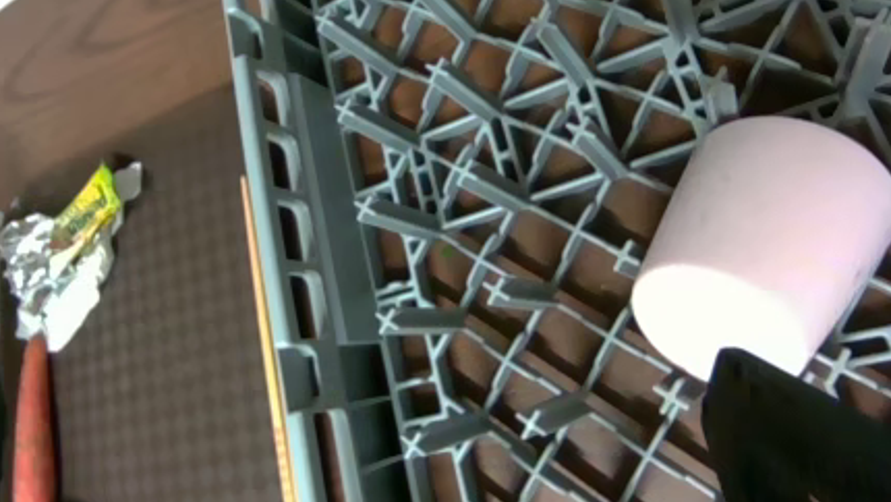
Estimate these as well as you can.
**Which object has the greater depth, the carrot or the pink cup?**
the carrot

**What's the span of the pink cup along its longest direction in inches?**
about 4.0 inches

